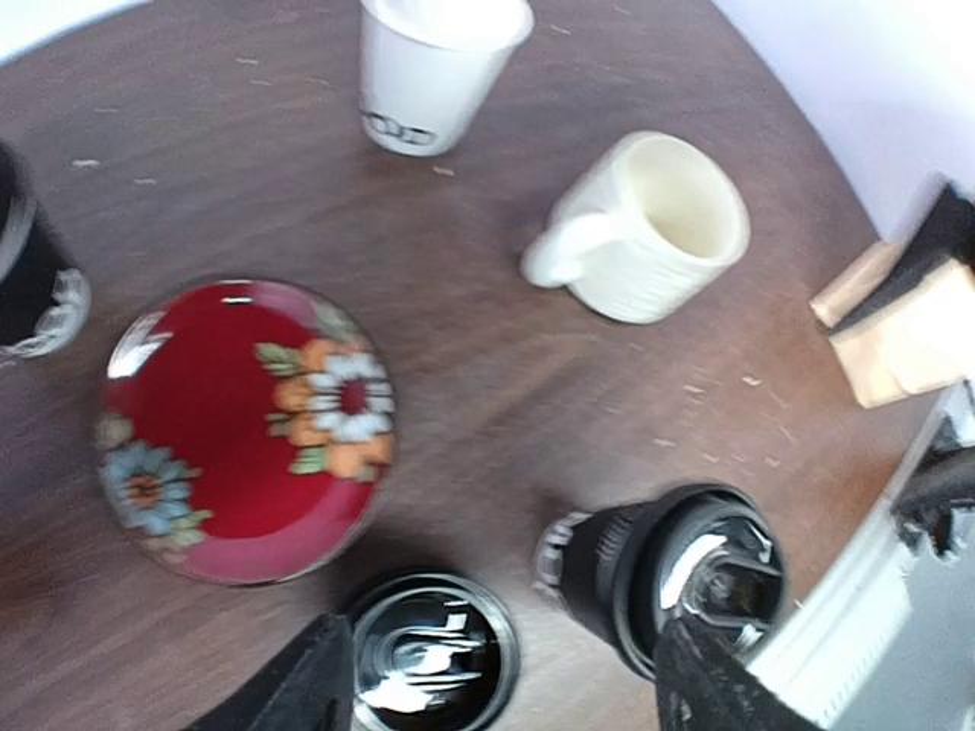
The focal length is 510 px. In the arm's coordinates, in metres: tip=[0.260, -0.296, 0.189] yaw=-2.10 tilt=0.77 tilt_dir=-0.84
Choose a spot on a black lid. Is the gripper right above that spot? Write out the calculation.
Black lid: pixel (437, 661)
Going straight down, the gripper lands at: (421, 583)
Gap right in the picture ≈ 0.010 m
Gap up in the picture ≈ -0.041 m
Picture right, in the arm's axes = (cos(yaw), sin(yaw)) = (cos(-2.10), sin(-2.10)) = (-0.505, -0.863)
Picture up, in the arm's axes = (-sin(yaw), cos(yaw)) = (0.863, -0.505)
Move = gap right · picture right + gap up · picture up = 0.010 · (-0.505, -0.863) + (-0.041) · (0.863, -0.505) = (-0.040, 0.012) m
Goal = tip + move = (0.260, -0.296) + (-0.040, 0.012) = (0.220, -0.284) m
Distance to move = √((-0.040)² + 0.012²) = 0.042 m
Lined up (within 0.02 m)? 0.042 ≥ 0.02, so no
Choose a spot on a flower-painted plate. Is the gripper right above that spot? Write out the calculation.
Flower-painted plate: pixel (246, 427)
Going straight down, the gripper lands at: (421, 583)
Gap right in the picture ≈ -0.090 m
Gap up in the picture ≈ 0.071 m
Picture right, in the arm's axes = (cos(yaw), sin(yaw)) = (cos(-2.10), sin(-2.10)) = (-0.505, -0.863)
Picture up, in the arm's axes = (-sin(yaw), cos(yaw)) = (0.863, -0.505)
Move = gap right · picture right + gap up · picture up = -0.090 · (-0.505, -0.863) + 0.071 · (0.863, -0.505) = (0.107, 0.042) m
Goal = tip + move = (0.260, -0.296) + (0.107, 0.042) = (0.367, -0.254) m
Distance to move = √(0.107² + 0.042²) = 0.115 m
Lined up (within 0.02 m)? 0.115 ≥ 0.02, so no
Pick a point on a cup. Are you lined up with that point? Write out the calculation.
Cup: pixel (664, 244)
Going straight down, the gripper lands at: (421, 583)
Gap right in the picture ≈ 0.114 m
Gap up in the picture ≈ 0.167 m
Picture right, in the arm's axes = (cos(yaw), sin(yaw)) = (cos(-2.10), sin(-2.10)) = (-0.505, -0.863)
Picture up, in the arm's axes = (-sin(yaw), cos(yaw)) = (0.863, -0.505)
Move = gap right · picture right + gap up · picture up = 0.114 · (-0.505, -0.863) + 0.167 · (0.863, -0.505) = (0.087, -0.183) m
Goal = tip + move = (0.260, -0.296) + (0.087, -0.183) = (0.347, -0.479) m
Distance to move = √(0.087² + (-0.183)²) = 0.203 m
Lined up (within 0.02 m)? 0.203 ≥ 0.02, so no
